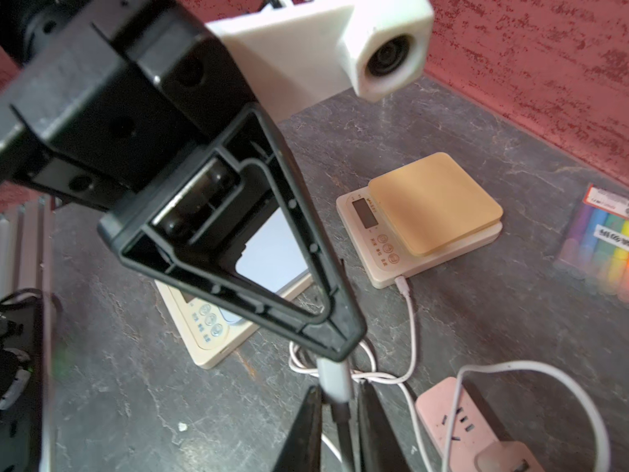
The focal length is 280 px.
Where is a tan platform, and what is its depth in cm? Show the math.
Position in the image: (434, 202)
Opposite edges: (388, 222), (476, 182)
Apparent size = √((476 − 388)² + (222 − 182)²) = 97 px
Real size ≈ 12.7 cm
Depth = focal length × real size ÷ apparent size = 280 × 12.7 ÷ 97 = 36.7 cm
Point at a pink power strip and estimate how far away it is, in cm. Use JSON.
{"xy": [460, 423], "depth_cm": 22.9}
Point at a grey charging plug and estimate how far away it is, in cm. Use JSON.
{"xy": [333, 377], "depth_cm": 9.1}
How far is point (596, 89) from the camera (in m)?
0.380
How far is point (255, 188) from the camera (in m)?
0.098
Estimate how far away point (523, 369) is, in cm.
27.1
